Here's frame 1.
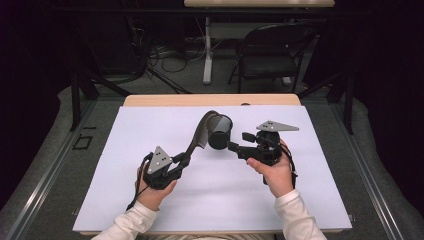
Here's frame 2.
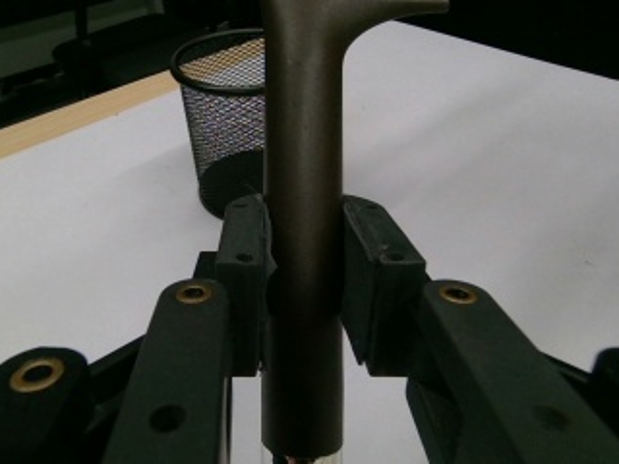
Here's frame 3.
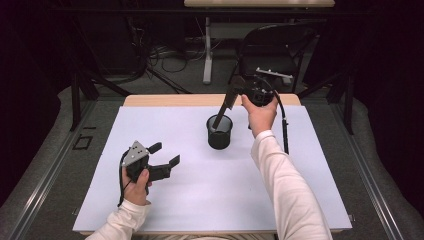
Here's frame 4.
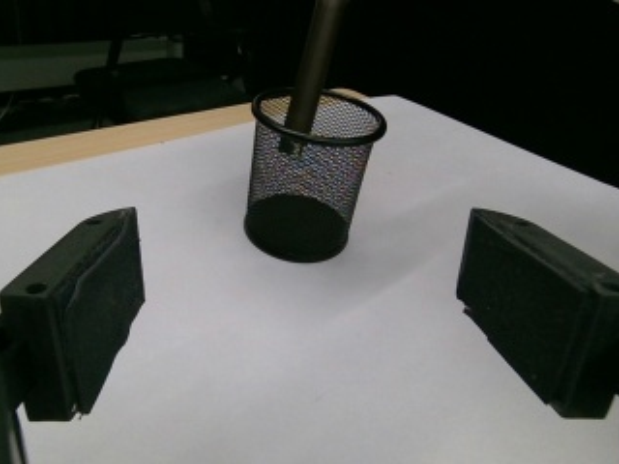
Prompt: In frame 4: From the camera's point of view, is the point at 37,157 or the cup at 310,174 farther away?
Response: The point at 37,157.

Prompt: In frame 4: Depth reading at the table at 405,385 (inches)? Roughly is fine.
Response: 9 inches.

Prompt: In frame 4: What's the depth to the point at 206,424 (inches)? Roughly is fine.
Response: 8 inches.

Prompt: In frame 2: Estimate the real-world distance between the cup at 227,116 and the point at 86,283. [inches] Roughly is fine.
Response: 5 inches.

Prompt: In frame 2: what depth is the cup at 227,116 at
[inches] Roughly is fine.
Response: 9 inches.

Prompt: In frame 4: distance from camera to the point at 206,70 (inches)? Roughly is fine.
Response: 49 inches.

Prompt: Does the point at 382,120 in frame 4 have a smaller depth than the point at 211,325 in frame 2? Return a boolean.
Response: False

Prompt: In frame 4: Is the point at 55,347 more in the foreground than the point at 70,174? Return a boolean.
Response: True

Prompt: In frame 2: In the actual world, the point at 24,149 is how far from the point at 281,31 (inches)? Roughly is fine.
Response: 15 inches.

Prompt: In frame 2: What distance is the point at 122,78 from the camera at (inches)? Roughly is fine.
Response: 36 inches.

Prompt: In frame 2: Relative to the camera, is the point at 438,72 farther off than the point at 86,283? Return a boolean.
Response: True

